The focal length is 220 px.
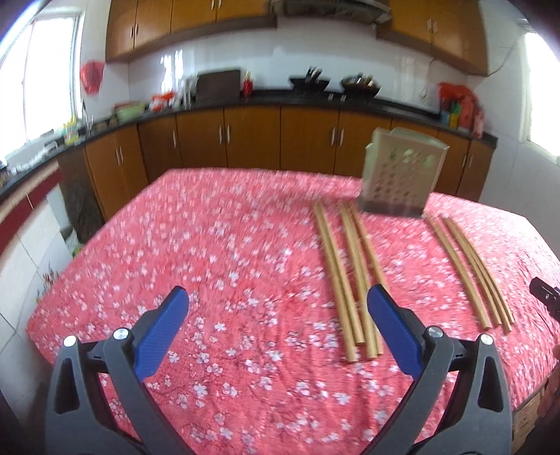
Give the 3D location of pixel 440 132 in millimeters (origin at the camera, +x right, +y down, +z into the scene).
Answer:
(1205, -717, 1149)

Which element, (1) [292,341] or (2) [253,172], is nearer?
(1) [292,341]

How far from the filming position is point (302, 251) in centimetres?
26.7

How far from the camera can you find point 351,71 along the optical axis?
1438mm

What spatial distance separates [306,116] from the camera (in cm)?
124.2

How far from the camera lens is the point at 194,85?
1.528m

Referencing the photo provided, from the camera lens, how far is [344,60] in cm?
138.9

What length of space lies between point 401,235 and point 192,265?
30.3cm

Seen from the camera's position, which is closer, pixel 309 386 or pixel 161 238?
pixel 309 386

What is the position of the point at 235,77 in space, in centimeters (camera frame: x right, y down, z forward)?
(-38.2, -132.0, 151.1)

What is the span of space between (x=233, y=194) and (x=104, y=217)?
1.327 m

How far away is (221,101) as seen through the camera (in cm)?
134.8

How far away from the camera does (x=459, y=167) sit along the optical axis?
1266 mm

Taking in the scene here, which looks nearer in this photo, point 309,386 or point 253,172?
point 309,386

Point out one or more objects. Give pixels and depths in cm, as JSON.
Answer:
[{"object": "pale holder", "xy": [399, 174], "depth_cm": 29.9}, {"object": "red flowered cloth", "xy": [209, 245], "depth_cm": 27.2}]

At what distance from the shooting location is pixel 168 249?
0.857 ft

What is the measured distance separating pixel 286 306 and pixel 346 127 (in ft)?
4.475

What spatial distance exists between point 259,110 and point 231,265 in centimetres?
128.4
